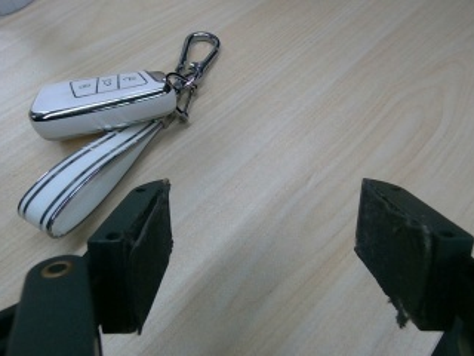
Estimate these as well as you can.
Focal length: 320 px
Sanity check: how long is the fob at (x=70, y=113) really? 6.6 centimeters
